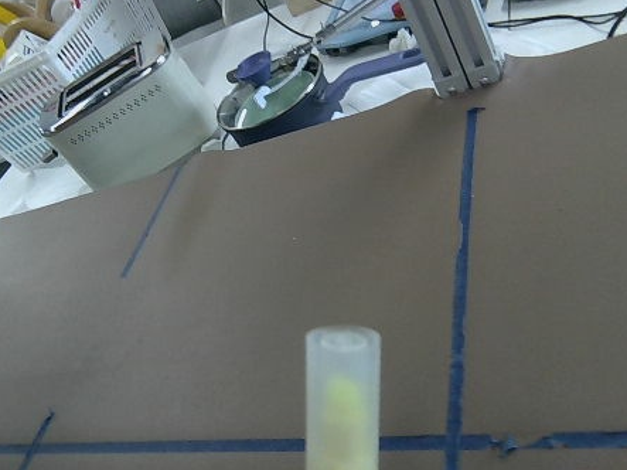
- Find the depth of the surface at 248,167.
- about 78 cm
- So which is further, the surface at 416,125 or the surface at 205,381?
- the surface at 416,125
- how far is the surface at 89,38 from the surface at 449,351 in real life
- about 112 cm
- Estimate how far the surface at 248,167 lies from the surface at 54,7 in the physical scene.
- about 79 cm
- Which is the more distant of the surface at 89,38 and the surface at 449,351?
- the surface at 89,38
